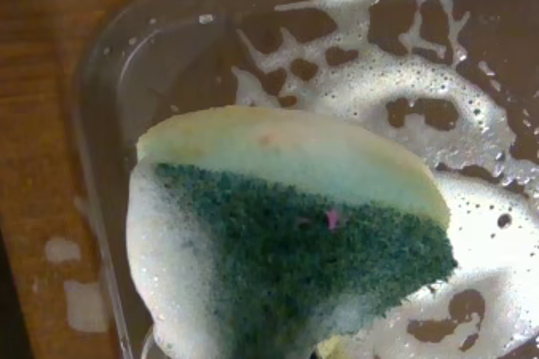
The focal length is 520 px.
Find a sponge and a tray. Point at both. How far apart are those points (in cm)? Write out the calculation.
Sponge: pixel (287, 217), depth: about 7.4 cm
Tray: pixel (485, 45), depth: about 20.6 cm
Gap across the image: about 10.1 cm
Depth gap = 20.6 - 7.4 = 13.2 cm
Straight-line distance = sqrt(gap across the image^2 + depth gap^2) = sqrt(10.1^2 + 13.2^2) = 16.6 cm
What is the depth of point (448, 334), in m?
0.235
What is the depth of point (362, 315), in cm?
7.6
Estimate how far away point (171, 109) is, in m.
0.214
